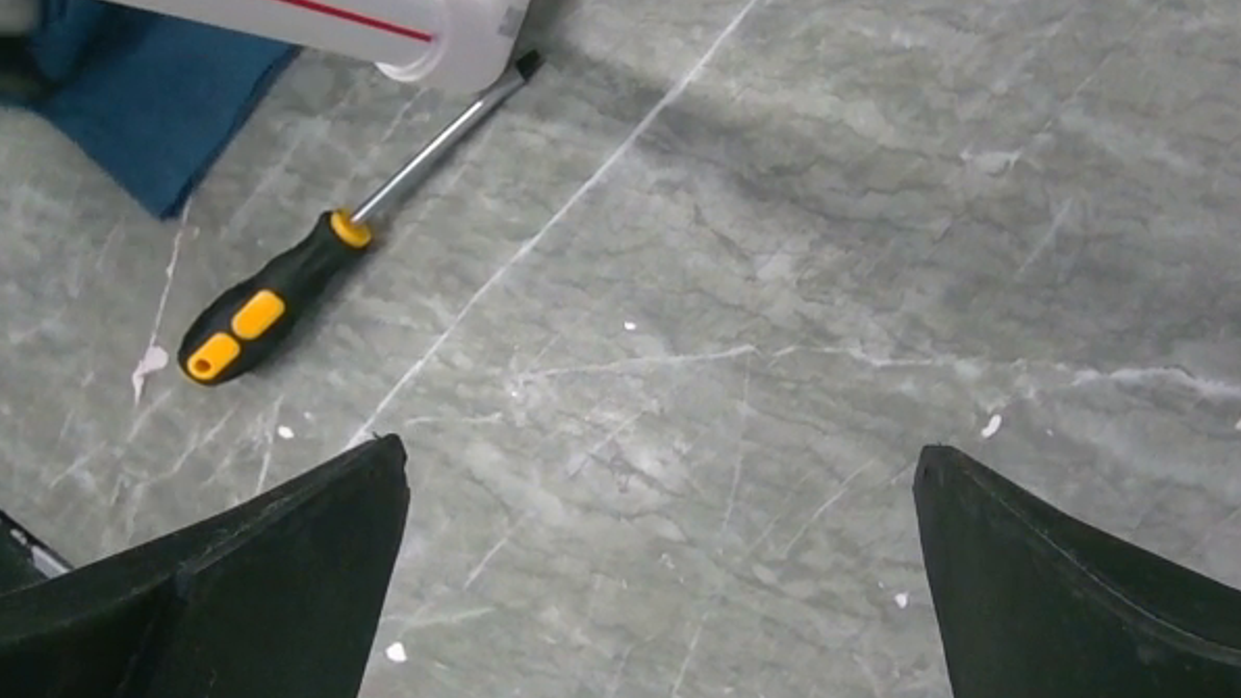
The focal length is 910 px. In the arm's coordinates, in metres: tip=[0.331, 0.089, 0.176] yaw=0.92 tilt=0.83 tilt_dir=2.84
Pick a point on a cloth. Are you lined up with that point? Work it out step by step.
Cloth: pixel (163, 78)
Where the gripper would land if it went straight down: (850, 356)
Error right in the image ≈ -0.296 m
Error up in the image ≈ 0.111 m
Image right, in the arm's axes = (cos(yaw), sin(yaw)) = (cos(0.92), sin(0.92)) = (0.606, 0.796)
Image up, in the arm's axes = (-sin(yaw), cos(yaw)) = (-0.796, 0.606)
Move = error right * image right + error up * image up = -0.296 * (0.606, 0.796) + 0.111 * (-0.796, 0.606) = (-0.268, -0.168) m
Goal = tip + move = (0.331, 0.089) + (-0.268, -0.168) = (0.063, -0.079) m
Length of the move = sqrt((-0.268)^2 + (-0.168)^2) = 0.316 m
Lined up (within 0.02 m)? 0.316 >= 0.02, so no
